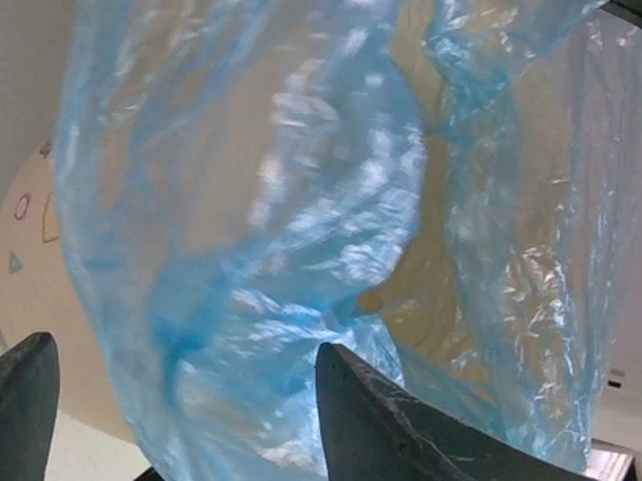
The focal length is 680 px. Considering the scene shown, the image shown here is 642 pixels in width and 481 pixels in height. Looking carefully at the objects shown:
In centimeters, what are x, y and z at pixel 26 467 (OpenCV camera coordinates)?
(-5.3, 4.1, 11.3)

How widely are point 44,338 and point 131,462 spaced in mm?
335

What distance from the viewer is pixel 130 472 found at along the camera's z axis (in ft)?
1.438

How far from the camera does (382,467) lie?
9.9 centimetres

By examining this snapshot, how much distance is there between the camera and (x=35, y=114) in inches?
15.75

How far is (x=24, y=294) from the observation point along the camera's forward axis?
0.325 metres

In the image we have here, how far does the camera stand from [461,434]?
3.79 inches

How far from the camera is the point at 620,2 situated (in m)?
0.271

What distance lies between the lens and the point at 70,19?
425 mm

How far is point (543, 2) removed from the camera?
243 mm

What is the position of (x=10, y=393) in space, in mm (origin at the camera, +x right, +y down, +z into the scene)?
(-51, 25, 103)
